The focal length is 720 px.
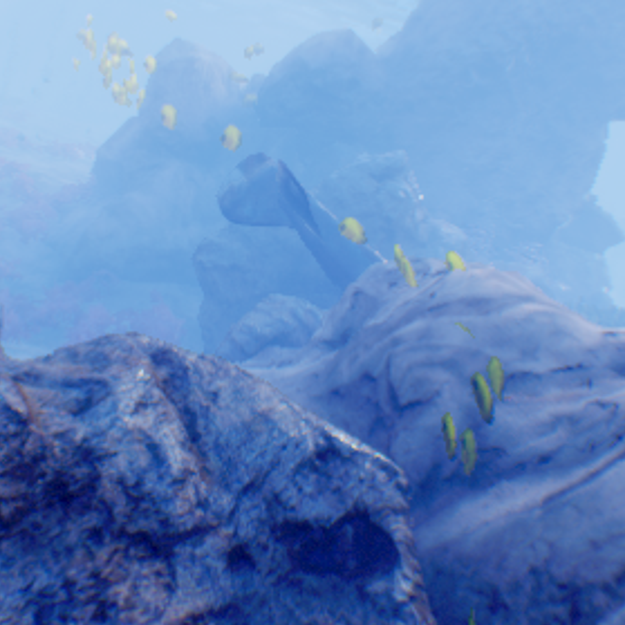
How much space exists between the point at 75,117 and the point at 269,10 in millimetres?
18873

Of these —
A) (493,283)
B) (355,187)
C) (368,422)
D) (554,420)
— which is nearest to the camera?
(554,420)

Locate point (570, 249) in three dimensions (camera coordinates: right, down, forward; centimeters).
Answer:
(995, -271, 2901)

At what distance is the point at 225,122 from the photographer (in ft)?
82.6

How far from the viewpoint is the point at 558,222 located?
25597 mm

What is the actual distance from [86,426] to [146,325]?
16.2 meters

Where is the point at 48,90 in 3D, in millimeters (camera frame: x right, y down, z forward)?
(-28326, -23765, 71547)

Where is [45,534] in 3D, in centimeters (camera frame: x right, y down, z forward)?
(-140, 111, 386)

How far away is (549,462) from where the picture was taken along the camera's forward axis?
19.7 feet

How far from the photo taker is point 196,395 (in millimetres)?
5295

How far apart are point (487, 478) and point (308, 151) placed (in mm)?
19896

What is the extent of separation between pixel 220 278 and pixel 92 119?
4322 centimetres

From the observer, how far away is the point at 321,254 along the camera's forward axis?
16.3m

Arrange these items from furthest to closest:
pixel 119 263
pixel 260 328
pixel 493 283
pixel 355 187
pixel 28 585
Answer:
1. pixel 119 263
2. pixel 355 187
3. pixel 260 328
4. pixel 493 283
5. pixel 28 585

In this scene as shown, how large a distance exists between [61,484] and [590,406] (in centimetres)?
425

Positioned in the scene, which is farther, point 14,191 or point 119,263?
point 14,191

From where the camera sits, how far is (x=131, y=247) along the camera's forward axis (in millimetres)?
22384

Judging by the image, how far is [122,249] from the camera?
22.4 m

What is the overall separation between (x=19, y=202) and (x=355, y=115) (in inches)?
521

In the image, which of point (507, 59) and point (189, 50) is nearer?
point (507, 59)

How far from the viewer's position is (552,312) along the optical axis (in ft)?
25.4

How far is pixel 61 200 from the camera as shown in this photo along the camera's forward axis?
2562 centimetres

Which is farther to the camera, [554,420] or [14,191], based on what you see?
[14,191]
